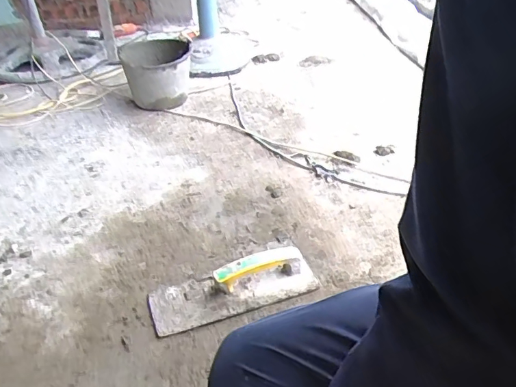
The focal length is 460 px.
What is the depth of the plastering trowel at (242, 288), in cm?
80.9
